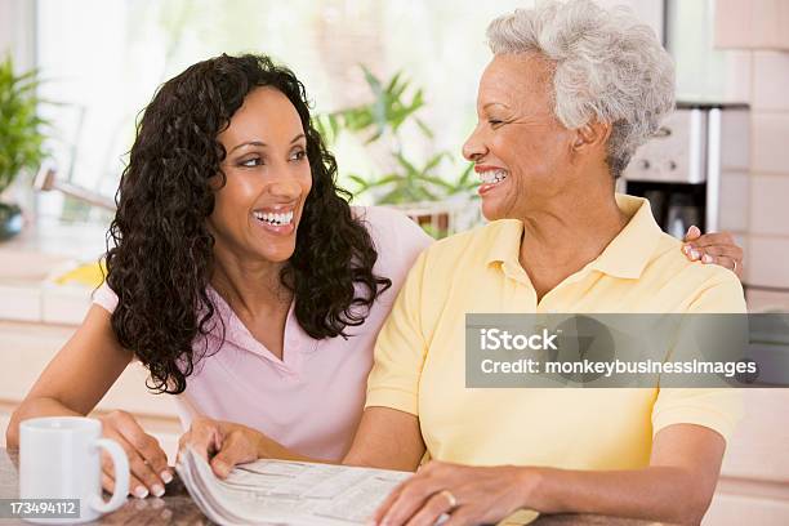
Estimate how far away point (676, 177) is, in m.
2.883
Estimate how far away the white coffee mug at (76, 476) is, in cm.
132.5
